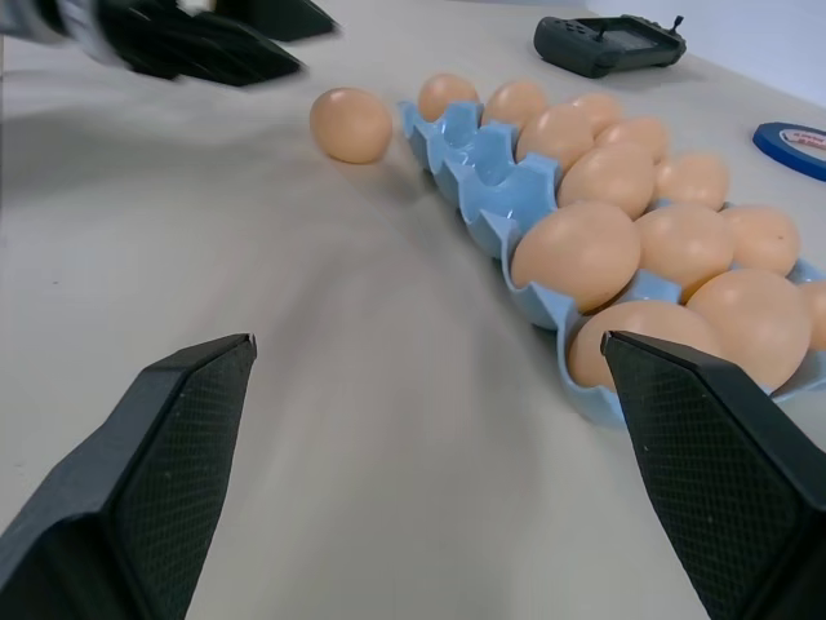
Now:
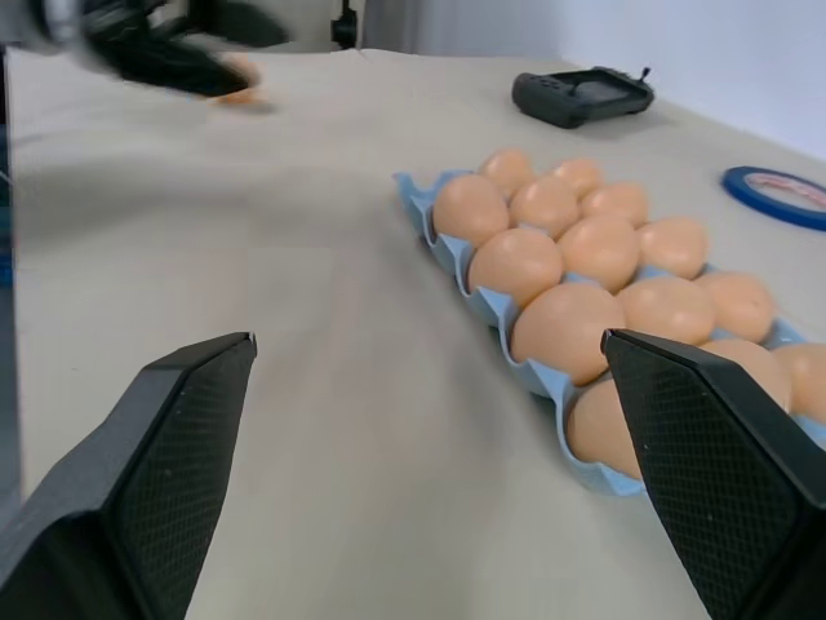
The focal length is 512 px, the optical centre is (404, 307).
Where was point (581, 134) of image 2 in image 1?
[605, 85]
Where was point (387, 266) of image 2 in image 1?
[389, 195]
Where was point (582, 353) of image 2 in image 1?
[590, 278]
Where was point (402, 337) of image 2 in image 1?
[399, 263]
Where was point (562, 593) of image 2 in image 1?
[550, 517]
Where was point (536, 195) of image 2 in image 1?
[548, 123]
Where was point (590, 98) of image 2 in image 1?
[617, 46]
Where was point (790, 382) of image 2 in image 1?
[811, 319]
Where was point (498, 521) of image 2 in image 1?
[487, 444]
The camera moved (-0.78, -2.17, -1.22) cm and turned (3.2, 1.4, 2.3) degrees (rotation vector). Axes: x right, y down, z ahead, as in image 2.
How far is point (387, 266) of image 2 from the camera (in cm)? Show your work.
Match in image 1: (389, 195)
Lens distortion: small
Corrected for the turn = (389, 195) rotated by (-3.2, -1.4, -2.3) degrees = (373, 225)
Shift in y = 225 - 266 = -41 px
Pixels from centre = 225 - 307 = -82 px
Depth = (focal length * move down - pixels from centre * move ahead) / shift = (512 * (-2.17) - (-82) * (-1.22)) / (-41) = (-1111.04 - 100.04) / (-41) = -1211.08 / (-41) = 29.5 cm
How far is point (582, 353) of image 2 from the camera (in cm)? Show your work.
Match in image 1: (590, 278)
Lens distortion: small
Corrected for the turn = (590, 278) rotated by (-3.2, -1.4, -2.3) degrees = (575, 300)
Shift in y = 300 - 353 = -53 px
Pixels from centre = 300 - 307 = -7 px
Depth = (focal length * move down - pixels from centre * move ahead) / shift = (512 * (-2.17) - (-7) * (-1.22)) / (-53) = (-1111.04 - 8.54) / (-53) = -1119.58 / (-53) = 21.1 cm
